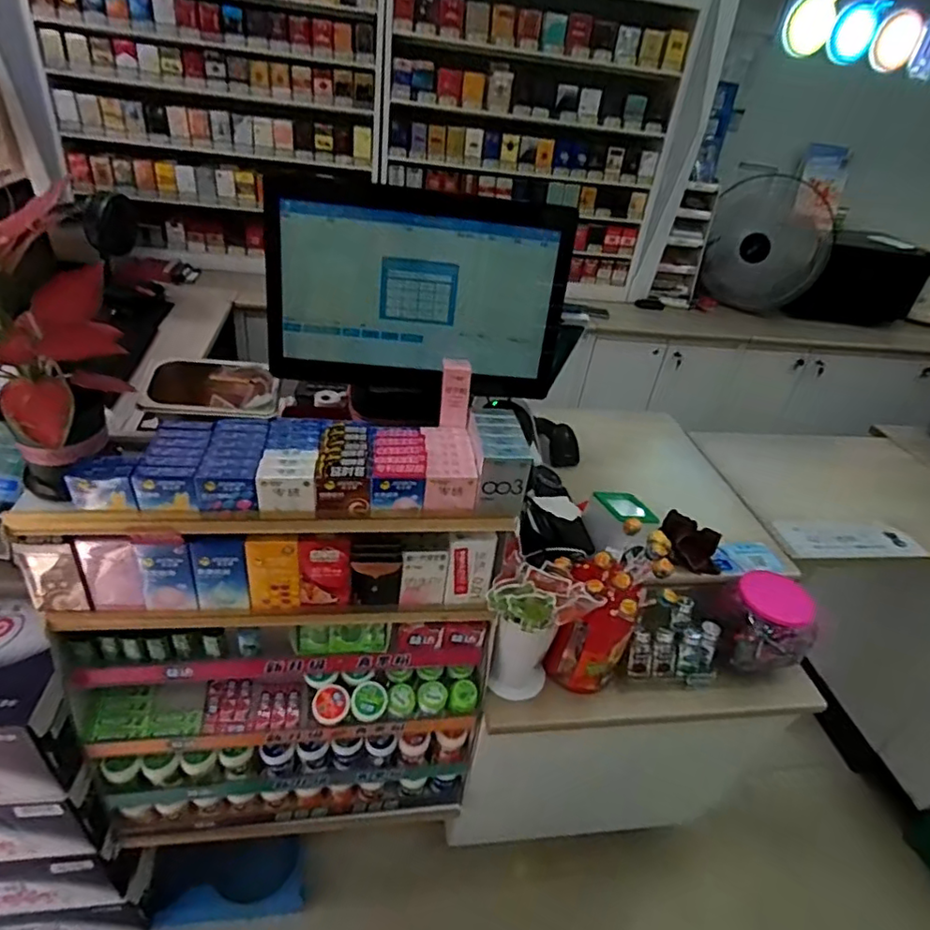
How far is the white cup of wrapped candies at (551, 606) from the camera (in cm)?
87.3
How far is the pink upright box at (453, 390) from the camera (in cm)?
78.1
